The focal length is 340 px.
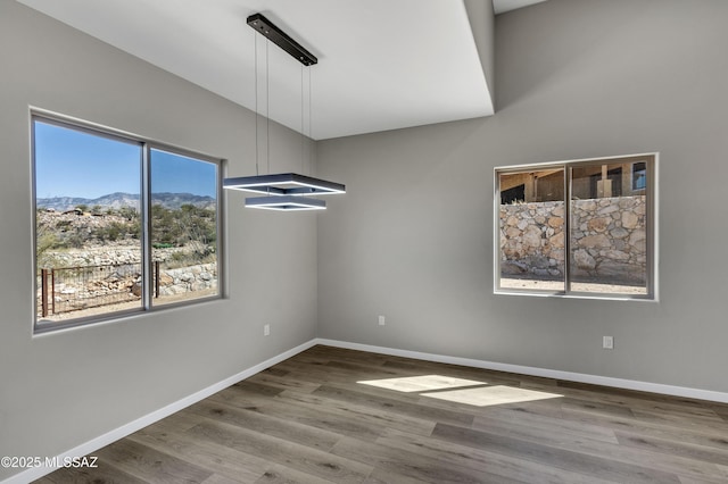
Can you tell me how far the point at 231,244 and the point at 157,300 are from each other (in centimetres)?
85

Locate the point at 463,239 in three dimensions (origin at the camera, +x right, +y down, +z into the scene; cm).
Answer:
(117, -3, 397)

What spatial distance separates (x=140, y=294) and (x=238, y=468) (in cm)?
159

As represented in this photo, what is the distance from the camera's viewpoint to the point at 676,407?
293cm

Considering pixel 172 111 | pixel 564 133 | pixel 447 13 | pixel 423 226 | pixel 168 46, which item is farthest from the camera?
pixel 423 226

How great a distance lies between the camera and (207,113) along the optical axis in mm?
3238

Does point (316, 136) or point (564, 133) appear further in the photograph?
point (316, 136)

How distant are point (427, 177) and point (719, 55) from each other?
2.80 metres

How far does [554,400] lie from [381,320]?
207cm

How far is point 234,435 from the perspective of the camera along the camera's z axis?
2570 millimetres

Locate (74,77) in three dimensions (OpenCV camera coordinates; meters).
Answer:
(-1.97, -1.12, 2.30)

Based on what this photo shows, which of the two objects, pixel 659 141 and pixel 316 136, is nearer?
pixel 659 141

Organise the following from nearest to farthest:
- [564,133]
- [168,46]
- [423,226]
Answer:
1. [168,46]
2. [564,133]
3. [423,226]

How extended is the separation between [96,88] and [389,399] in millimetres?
3431

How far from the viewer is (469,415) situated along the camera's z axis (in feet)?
9.31

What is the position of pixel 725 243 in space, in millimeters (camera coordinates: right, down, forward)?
(3207, 15, 3004)

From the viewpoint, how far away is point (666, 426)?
8.63 ft

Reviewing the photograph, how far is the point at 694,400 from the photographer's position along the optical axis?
305 cm

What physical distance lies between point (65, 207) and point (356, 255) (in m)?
3.03

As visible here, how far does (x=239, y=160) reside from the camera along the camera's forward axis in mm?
3596

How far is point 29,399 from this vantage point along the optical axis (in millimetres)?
2061

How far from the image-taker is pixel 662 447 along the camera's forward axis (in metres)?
2.38

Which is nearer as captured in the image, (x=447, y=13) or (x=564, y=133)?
(x=447, y=13)
